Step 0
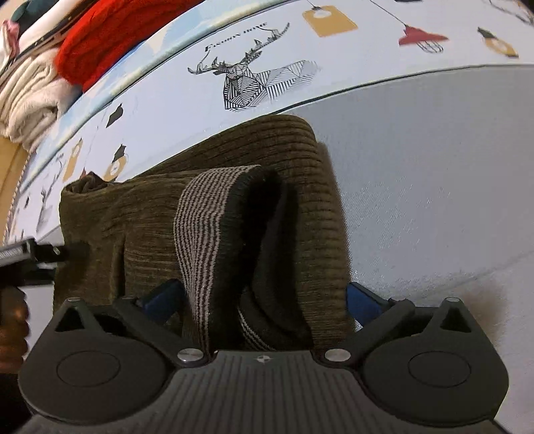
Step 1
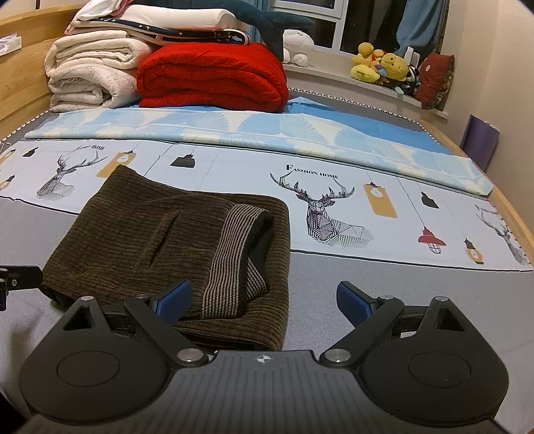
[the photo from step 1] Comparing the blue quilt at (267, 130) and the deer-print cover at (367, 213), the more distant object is the blue quilt.
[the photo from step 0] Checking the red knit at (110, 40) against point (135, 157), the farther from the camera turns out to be the red knit at (110, 40).
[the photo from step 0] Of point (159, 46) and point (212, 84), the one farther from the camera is point (159, 46).
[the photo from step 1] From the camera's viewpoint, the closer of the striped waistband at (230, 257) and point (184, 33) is the striped waistband at (230, 257).
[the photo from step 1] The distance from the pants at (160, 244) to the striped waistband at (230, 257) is 3.8 inches.
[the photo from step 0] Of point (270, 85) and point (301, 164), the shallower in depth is point (301, 164).
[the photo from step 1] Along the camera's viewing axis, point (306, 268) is 14.0 inches out.
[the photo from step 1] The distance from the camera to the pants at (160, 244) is 11.5 inches.
